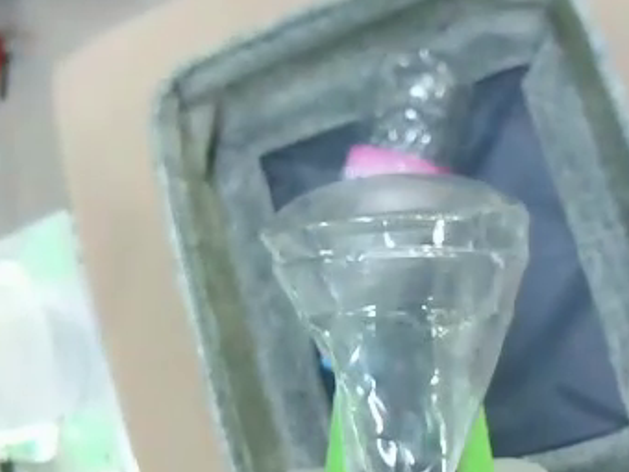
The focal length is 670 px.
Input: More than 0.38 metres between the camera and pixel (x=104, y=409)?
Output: yes
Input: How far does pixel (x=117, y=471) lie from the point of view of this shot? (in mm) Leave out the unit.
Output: 554
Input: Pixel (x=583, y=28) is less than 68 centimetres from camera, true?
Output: yes
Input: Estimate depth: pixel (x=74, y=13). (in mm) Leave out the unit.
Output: 1575
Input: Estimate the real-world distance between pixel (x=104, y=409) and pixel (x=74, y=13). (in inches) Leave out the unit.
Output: 51.3
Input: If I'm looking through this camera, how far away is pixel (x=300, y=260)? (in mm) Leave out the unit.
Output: 130
